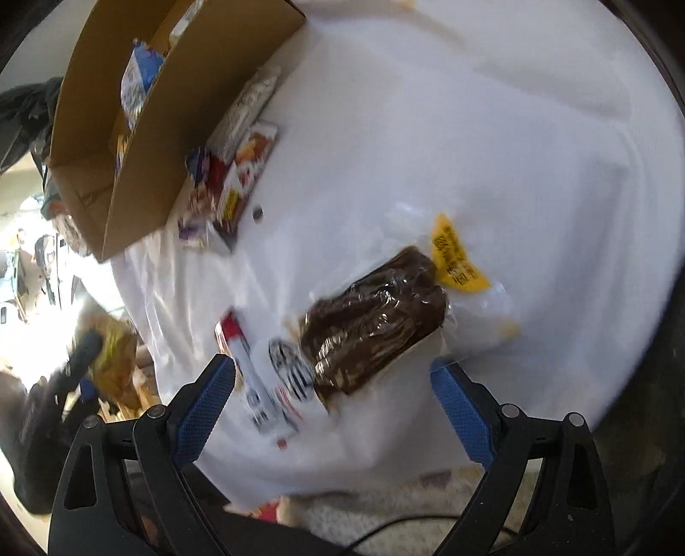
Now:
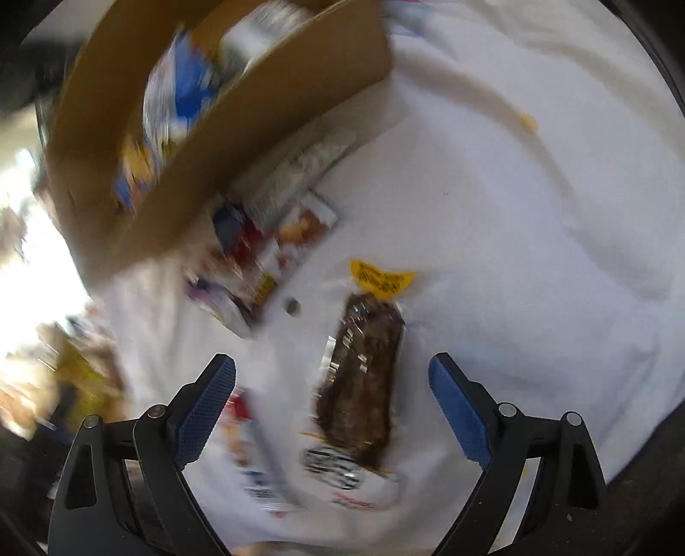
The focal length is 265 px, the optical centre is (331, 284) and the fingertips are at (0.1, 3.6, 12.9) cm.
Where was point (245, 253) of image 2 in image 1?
[215, 183]
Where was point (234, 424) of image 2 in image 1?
[227, 344]
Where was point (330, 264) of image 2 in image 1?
[280, 169]
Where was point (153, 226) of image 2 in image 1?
[150, 197]
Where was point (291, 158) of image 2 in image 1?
[238, 101]
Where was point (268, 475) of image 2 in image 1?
[262, 396]
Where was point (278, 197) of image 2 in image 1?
[232, 132]
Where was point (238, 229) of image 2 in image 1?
[201, 159]
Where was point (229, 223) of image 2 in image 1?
[195, 158]
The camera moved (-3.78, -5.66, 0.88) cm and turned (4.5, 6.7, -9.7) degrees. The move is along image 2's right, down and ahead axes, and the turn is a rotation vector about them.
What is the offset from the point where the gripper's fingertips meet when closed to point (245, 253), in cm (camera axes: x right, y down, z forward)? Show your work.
Match in image 1: (215, 183)
Lens distortion: too large to triangulate
Depth by eye ≈ 15.8 cm
Right of the camera ≈ -5.4 cm
Down from the camera ≈ -2.0 cm
Offset = (right, down, depth) - fingertips = (-5.4, -2.0, 15.8) - (0.1, 3.6, 12.9) = (-5.5, -5.6, 2.9) cm
If I closed now, would that point be between the fingertips? no
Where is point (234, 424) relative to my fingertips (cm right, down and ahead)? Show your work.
Match in image 1: (227, 344)
Lens distortion: too large to triangulate
Depth by eye ≈ 16.1 cm
Right of the camera ≈ -6.9 cm
Down from the camera ≈ 10.0 cm
Offset = (right, down, depth) - fingertips = (-6.9, 10.0, 16.1) - (0.1, 3.6, 12.9) = (-7.0, 6.4, 3.2) cm
If I closed now, would that point be between the fingertips? no
